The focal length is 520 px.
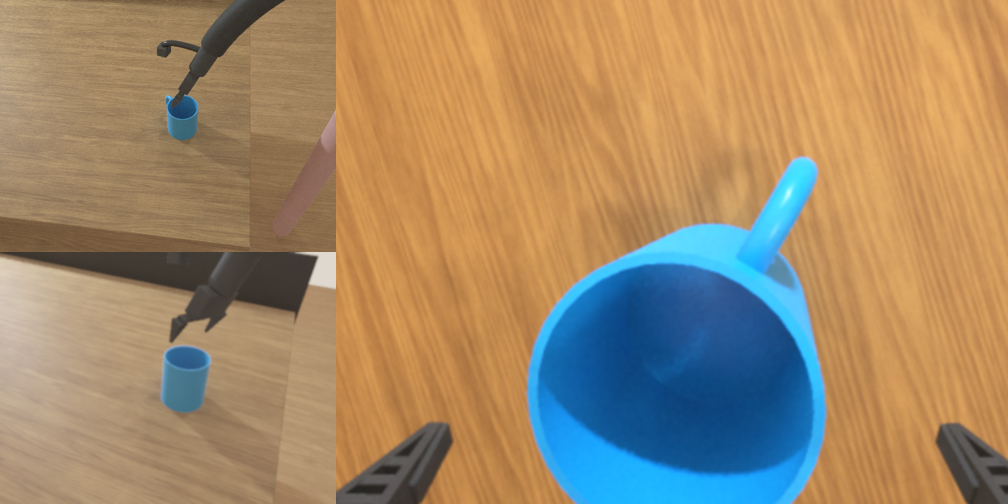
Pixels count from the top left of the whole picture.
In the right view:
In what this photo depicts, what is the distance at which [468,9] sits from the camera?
24.2cm

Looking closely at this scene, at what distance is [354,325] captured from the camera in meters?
0.28

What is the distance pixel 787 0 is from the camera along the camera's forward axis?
0.21m

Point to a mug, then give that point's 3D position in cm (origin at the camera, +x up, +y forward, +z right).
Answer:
(685,382), at (-5.8, 24.0, 0.7)

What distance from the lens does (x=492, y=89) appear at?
245mm

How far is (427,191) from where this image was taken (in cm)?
25.8

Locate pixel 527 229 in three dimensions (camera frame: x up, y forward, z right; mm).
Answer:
(12, 250, -68)

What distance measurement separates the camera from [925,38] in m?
0.20

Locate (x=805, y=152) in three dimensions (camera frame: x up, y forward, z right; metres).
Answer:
(0.043, 0.219, 0.058)

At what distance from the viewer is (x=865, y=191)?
21.6cm

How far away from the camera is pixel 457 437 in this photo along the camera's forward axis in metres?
0.27
